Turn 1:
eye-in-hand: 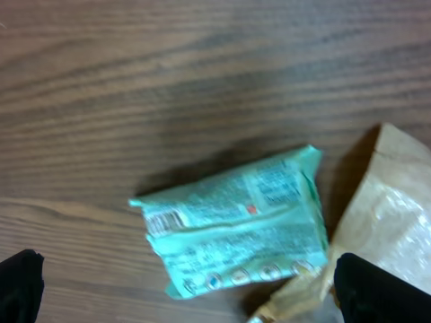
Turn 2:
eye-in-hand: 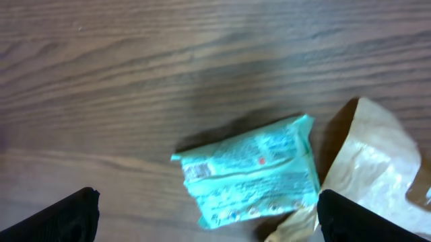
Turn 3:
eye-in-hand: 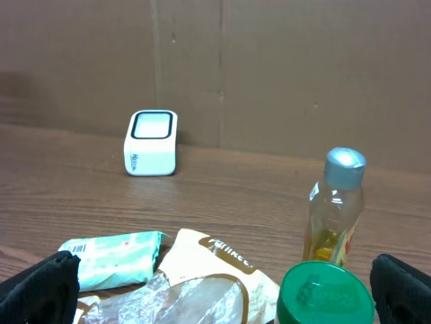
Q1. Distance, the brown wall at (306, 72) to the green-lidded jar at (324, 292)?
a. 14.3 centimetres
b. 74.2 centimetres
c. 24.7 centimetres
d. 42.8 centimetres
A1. d.

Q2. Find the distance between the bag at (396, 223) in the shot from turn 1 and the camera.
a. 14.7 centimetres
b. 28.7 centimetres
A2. a.

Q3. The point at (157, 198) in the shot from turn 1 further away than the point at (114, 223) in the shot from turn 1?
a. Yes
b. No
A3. b.

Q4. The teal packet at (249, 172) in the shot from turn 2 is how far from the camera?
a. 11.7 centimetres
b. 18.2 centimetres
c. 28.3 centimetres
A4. b.

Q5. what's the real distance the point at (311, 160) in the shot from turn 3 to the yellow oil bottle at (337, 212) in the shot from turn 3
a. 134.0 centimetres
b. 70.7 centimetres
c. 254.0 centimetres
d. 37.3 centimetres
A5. d.

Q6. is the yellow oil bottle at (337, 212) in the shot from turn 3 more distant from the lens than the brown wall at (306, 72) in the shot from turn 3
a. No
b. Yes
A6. a.

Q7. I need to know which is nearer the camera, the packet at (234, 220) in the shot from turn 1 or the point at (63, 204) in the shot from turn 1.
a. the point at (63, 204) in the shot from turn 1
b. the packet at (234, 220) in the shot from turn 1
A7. b.

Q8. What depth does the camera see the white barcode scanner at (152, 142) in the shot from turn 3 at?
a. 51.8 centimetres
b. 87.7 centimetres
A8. a.

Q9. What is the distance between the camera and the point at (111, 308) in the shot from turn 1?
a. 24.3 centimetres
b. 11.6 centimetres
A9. a.

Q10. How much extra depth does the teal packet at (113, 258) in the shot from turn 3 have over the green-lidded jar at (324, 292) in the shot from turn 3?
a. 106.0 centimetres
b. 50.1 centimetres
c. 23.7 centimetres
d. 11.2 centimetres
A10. d.

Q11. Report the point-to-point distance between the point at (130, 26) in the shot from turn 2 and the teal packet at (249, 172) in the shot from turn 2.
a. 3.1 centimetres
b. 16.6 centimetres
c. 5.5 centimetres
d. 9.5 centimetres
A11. b.

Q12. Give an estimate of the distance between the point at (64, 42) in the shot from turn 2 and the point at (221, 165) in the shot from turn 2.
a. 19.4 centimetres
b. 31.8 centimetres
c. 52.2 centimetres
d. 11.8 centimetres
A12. a.

